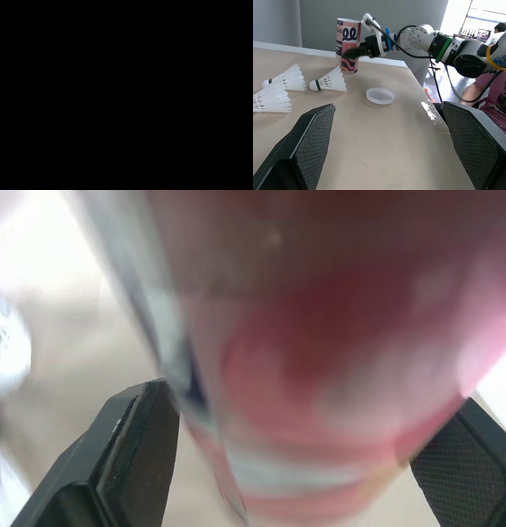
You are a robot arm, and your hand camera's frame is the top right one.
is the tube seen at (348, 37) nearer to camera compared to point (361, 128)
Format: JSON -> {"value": false}
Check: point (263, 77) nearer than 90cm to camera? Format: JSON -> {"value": true}
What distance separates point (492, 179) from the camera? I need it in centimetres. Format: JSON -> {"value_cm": 6.0}
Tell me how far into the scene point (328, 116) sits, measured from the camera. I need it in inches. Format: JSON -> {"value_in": 3.6}
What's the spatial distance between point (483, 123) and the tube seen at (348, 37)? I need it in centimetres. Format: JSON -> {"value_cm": 43.0}
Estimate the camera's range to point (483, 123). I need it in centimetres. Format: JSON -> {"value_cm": 6.7}
